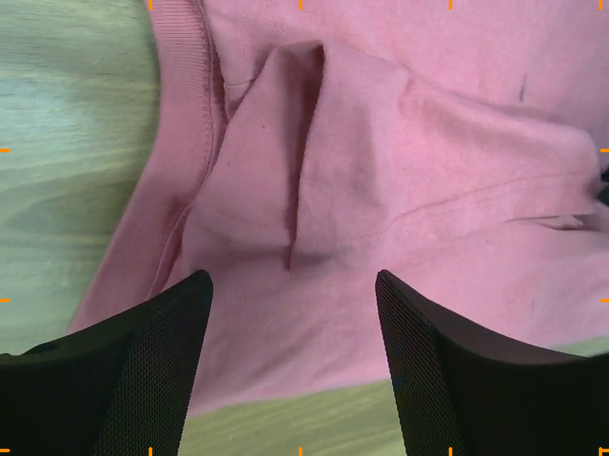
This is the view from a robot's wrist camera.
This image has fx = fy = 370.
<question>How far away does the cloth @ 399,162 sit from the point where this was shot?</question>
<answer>roughly 0.176 m</answer>
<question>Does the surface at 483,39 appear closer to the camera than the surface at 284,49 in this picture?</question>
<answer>no</answer>
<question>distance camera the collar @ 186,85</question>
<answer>roughly 0.137 m</answer>
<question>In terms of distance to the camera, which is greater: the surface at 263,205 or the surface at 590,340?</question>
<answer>the surface at 590,340</answer>
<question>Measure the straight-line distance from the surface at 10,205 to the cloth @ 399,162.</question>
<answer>roughly 0.156 m</answer>
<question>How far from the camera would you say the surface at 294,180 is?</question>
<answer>roughly 0.161 m</answer>
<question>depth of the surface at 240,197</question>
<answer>roughly 0.154 m</answer>
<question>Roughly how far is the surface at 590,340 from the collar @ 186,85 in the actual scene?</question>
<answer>roughly 0.362 m</answer>
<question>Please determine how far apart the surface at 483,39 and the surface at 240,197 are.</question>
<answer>roughly 0.142 m</answer>
